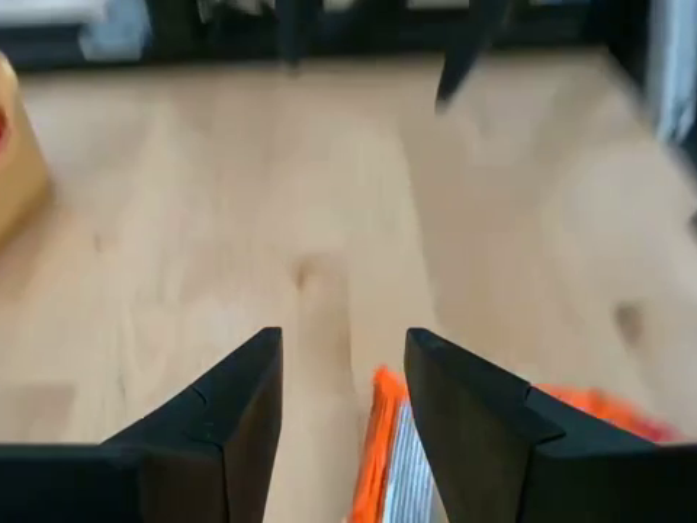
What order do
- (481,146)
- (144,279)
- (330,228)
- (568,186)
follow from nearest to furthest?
(144,279) < (330,228) < (568,186) < (481,146)

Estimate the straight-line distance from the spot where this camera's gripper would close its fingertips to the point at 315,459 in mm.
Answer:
128

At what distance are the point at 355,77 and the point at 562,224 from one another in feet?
0.71

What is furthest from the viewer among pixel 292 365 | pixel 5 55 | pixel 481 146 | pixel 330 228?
pixel 5 55

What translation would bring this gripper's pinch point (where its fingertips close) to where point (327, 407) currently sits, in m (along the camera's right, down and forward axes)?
(-0.012, 0.052, 0.121)

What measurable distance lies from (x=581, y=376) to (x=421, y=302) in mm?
87

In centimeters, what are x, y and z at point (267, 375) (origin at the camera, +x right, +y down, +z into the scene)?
(-1.3, 1.9, 7.6)

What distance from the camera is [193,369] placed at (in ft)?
0.79

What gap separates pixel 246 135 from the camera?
363mm

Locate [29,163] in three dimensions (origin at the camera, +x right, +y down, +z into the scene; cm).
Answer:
(-20.0, -6.1, 27.8)

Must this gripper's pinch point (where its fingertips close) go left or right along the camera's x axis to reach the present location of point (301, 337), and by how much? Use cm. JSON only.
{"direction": "left", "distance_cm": 2.7}

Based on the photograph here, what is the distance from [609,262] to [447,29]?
26.2 centimetres

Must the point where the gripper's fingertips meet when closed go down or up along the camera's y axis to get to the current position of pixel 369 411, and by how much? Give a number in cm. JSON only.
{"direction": "down", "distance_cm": 5.3}

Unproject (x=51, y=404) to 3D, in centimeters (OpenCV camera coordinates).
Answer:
(-15.1, 7.3, 22.6)

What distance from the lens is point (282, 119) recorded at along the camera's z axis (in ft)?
1.24

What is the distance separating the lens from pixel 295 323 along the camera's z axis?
26.0 centimetres

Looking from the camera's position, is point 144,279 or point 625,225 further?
point 625,225

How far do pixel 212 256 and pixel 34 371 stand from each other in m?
0.12

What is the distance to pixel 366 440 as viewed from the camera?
0.21m

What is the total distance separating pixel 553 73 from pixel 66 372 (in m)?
0.44

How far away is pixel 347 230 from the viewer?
0.30m

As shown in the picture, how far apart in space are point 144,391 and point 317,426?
0.297 feet

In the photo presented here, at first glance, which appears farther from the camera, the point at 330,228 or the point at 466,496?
the point at 330,228

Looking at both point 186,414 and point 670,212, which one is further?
point 670,212

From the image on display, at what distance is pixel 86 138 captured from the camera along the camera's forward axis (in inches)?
14.12

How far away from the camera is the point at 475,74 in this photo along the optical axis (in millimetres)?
420

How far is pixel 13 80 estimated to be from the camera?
0.28 meters
